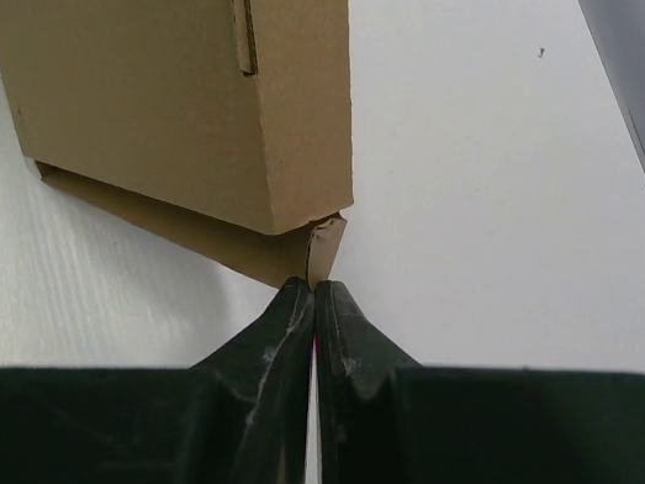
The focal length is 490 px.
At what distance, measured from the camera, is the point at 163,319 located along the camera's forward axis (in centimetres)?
27.1

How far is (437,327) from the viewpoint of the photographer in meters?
0.33

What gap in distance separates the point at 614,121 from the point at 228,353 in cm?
46.1

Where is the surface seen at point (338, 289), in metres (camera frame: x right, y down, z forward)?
(0.004, 0.013, 0.131)

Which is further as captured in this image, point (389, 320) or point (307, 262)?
point (389, 320)

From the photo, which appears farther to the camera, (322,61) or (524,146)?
(524,146)

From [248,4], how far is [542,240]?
1.091ft

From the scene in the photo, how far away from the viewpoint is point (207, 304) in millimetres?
281

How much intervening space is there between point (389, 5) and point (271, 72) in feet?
0.99

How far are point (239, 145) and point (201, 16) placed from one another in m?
0.03

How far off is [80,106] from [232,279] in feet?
0.44

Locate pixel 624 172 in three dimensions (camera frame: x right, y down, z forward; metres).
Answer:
(0.266, -0.061, 0.422)

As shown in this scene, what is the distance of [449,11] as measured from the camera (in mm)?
390

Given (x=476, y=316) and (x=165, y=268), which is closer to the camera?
(x=165, y=268)

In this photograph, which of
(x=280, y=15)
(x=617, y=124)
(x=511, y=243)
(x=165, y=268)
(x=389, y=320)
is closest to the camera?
(x=280, y=15)

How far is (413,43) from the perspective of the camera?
0.37m

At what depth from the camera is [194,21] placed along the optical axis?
0.12 meters

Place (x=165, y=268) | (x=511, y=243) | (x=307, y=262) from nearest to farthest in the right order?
(x=307, y=262), (x=165, y=268), (x=511, y=243)

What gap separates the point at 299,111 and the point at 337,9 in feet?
0.09

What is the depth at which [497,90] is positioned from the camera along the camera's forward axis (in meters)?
0.39

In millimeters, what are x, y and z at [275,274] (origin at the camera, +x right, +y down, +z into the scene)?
(-15, 10, 154)

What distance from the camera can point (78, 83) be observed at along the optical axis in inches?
7.15

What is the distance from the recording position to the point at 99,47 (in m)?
0.16
